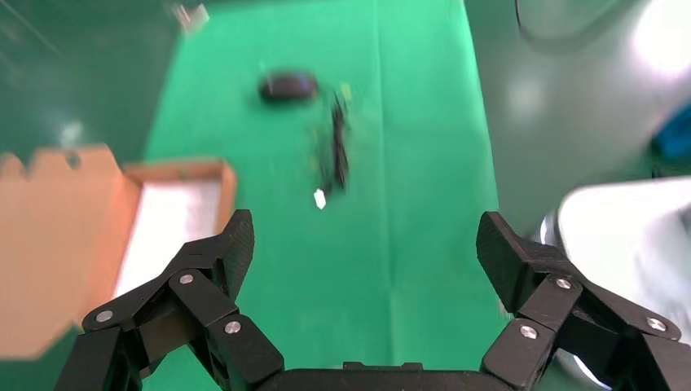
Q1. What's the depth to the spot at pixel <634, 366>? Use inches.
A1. About 3.4 in.

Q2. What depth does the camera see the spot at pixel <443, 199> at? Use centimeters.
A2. About 47.3 cm.

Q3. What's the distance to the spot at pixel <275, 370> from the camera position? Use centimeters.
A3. About 7.4 cm.

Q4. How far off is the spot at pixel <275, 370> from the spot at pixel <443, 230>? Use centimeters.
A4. About 40.6 cm.

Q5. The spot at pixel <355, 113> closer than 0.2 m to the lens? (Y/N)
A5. N.

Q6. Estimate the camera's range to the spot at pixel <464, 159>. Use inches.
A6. About 19.4 in.

